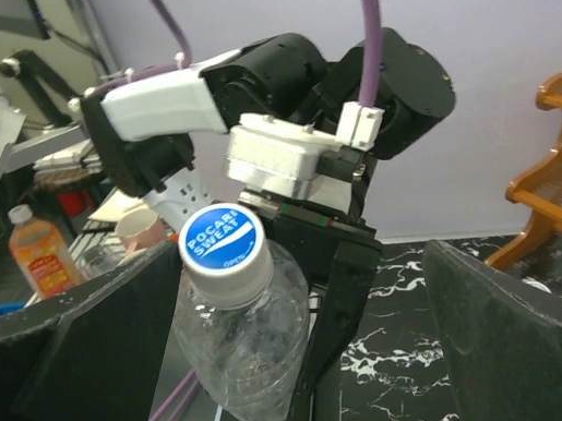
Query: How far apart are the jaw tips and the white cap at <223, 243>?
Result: 2.6 centimetres
